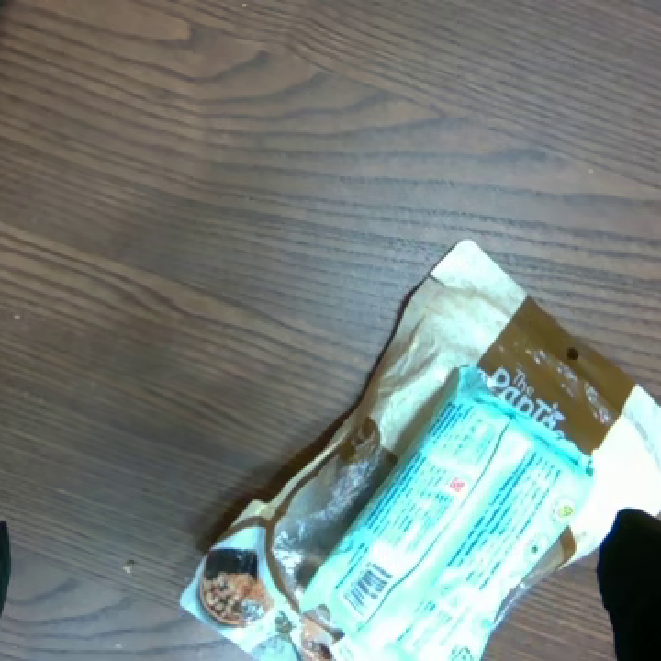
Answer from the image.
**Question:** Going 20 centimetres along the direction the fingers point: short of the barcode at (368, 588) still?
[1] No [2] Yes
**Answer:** [1]

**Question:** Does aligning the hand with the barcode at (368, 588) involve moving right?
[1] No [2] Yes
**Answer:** [2]

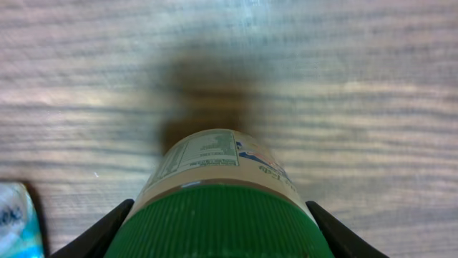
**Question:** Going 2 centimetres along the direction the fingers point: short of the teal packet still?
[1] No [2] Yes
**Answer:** [1]

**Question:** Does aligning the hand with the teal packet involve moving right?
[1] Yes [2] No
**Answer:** [2]

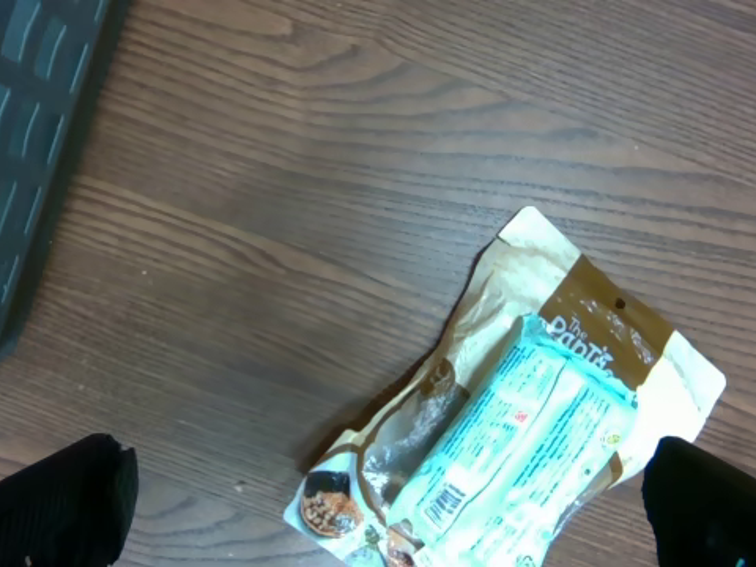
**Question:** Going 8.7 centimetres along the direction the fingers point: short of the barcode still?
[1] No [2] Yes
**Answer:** [2]

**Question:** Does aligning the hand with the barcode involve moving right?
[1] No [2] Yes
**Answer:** [2]

